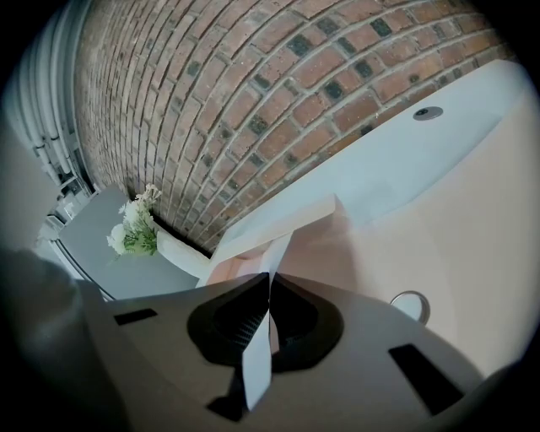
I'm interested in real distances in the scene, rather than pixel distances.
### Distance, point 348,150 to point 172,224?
98.9 centimetres.

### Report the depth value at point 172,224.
73.5 centimetres.

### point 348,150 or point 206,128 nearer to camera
Point 348,150.

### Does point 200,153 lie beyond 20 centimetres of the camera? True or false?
True.

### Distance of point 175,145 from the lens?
34.5 centimetres.

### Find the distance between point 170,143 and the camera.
34.3 centimetres.

